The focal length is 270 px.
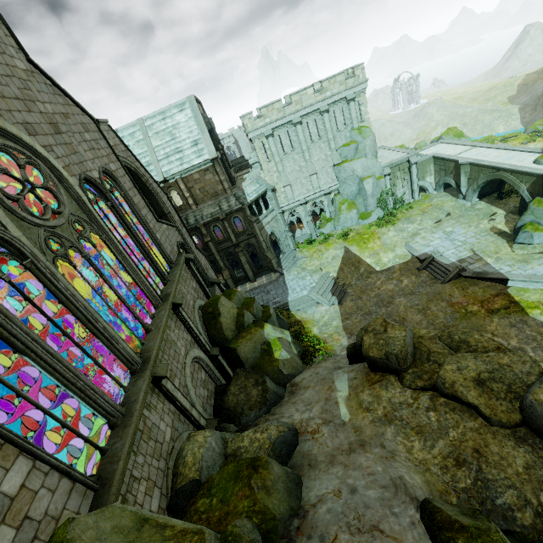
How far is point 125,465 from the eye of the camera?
7.82 m

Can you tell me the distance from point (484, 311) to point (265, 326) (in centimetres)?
1674

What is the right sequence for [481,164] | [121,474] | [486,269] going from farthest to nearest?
[481,164], [486,269], [121,474]

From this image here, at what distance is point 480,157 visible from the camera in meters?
29.0

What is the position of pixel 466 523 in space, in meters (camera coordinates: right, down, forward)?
(4.37, 5.67, 6.09)

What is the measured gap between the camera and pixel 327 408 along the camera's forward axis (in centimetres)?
1248

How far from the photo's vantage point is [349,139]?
31.8 m

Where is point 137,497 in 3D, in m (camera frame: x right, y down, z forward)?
(-4.02, 6.76, 8.12)

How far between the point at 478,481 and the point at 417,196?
34113 mm

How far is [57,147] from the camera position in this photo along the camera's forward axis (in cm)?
1145

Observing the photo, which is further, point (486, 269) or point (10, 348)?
point (486, 269)

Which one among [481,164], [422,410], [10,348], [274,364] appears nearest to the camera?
[10,348]

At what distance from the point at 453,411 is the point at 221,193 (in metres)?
27.1

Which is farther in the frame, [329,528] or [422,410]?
[422,410]

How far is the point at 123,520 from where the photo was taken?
5512 mm

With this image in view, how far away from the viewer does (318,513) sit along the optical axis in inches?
274

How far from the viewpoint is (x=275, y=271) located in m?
33.6

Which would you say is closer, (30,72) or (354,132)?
(30,72)

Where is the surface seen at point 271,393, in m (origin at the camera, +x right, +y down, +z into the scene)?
(0.02, 6.64, 14.80)

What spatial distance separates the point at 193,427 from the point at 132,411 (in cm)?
448

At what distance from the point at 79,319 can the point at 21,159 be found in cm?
593

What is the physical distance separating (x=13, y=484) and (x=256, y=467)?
218 inches

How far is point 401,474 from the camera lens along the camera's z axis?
8117 mm
